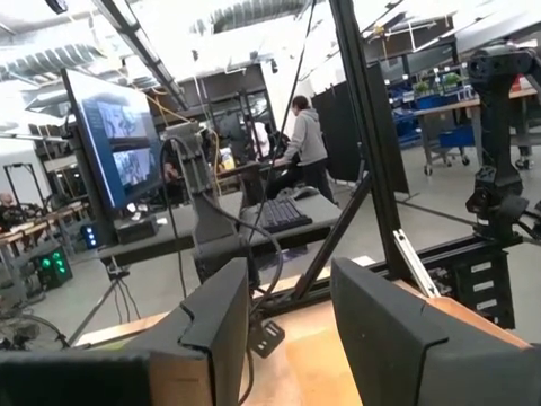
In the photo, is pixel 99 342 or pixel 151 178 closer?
pixel 99 342

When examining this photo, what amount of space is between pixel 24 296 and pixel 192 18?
12.351 ft

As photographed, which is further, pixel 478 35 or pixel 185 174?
pixel 478 35

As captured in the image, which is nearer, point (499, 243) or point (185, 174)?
point (185, 174)

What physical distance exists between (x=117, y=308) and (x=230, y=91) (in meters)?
3.412

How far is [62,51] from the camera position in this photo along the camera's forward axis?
3.901m

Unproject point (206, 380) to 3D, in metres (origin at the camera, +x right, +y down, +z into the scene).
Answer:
(-0.010, 0.028, 0.056)

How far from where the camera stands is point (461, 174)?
4.945 meters

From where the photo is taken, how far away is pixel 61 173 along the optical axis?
5208 mm

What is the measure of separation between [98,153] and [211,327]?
1.114m

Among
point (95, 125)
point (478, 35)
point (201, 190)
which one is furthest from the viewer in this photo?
point (478, 35)

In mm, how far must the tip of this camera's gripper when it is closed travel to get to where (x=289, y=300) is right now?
670

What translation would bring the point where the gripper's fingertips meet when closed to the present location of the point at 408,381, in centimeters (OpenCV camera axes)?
(2.0, 1.1, -4.5)

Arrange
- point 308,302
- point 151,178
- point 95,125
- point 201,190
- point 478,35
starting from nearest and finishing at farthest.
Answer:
point 201,190, point 308,302, point 95,125, point 151,178, point 478,35

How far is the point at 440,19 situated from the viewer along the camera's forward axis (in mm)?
5094

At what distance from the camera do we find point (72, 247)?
527.2 centimetres

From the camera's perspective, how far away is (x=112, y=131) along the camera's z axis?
3.861 ft

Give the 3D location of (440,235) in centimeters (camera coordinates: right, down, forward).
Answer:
(140.2, 26.7, 308.9)

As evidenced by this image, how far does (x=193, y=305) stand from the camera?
0.244 feet

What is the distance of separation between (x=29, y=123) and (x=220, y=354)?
20.203 feet

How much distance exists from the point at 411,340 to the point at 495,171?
0.814m

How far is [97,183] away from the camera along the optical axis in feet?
3.449

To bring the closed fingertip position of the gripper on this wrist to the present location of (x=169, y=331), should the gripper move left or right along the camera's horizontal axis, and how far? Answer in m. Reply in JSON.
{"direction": "left", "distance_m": 0.022}

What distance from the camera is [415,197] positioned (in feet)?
14.339

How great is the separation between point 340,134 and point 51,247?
4010 mm

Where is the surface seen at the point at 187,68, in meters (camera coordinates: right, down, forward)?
(-1.184, -1.915, 5.140)

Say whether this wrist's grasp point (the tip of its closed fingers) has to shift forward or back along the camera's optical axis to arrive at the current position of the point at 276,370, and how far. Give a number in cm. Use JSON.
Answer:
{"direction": "forward", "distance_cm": 45.9}
